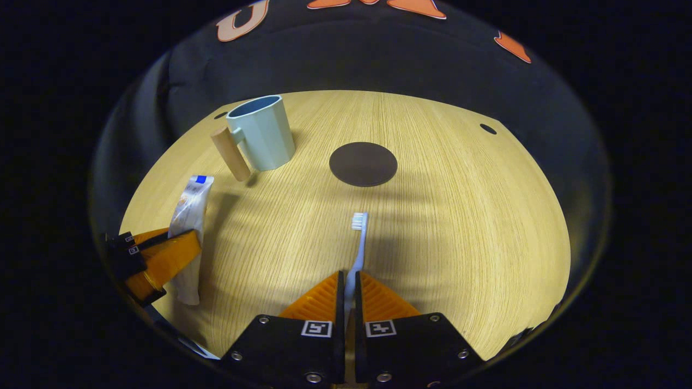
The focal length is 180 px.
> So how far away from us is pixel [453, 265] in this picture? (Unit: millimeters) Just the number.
129
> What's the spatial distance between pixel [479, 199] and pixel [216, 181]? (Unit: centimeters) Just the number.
36.1
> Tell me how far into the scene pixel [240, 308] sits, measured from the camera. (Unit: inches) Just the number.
4.1
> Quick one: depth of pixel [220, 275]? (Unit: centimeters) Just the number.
12.4
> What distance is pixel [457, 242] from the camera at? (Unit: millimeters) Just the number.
144
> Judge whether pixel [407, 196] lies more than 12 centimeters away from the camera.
Yes.
